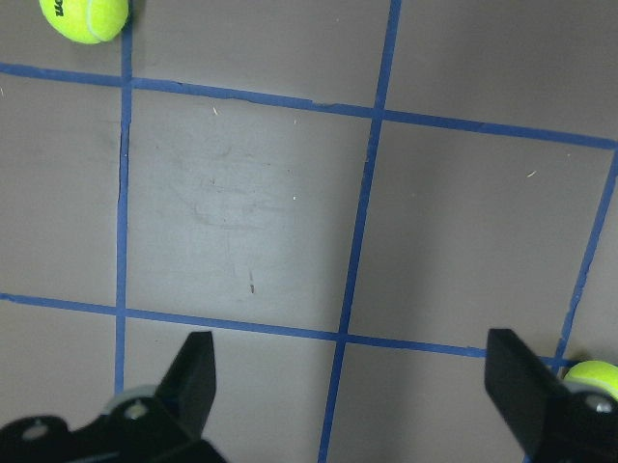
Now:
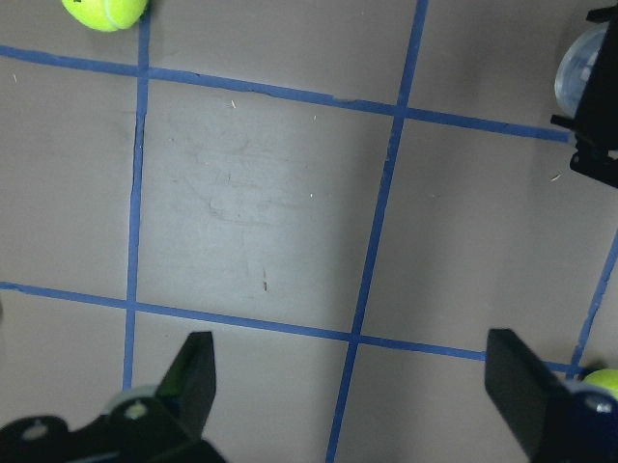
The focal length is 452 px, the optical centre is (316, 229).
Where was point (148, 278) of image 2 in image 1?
[136, 284]
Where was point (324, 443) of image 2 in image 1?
[316, 443]
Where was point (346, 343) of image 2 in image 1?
[333, 343]
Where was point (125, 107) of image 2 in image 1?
[109, 117]
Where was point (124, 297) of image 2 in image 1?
[113, 304]
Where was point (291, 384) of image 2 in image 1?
[281, 385]
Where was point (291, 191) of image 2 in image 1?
[274, 194]
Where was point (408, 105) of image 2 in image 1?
[386, 107]
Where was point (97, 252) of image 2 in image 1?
[85, 260]
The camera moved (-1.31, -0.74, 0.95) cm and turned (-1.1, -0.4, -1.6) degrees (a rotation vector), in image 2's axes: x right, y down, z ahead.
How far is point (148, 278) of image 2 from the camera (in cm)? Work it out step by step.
Match in image 1: (136, 284)
Lens distortion: small
With the camera's turn undone = (136, 284) rotated by (1.1, 0.4, 1.6) degrees = (139, 270)
Shift in x = 139 − 148 = -9 px, too small to triangulate
Depth ≈ 46.9 cm
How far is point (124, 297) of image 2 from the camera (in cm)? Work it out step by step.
Match in image 1: (113, 304)
Lens distortion: small
With the camera's turn undone = (113, 304) rotated by (1.1, 0.4, 1.6) degrees = (115, 289)
Shift in x = 115 − 124 = -9 px, too small to triangulate
Depth ≈ 47.6 cm
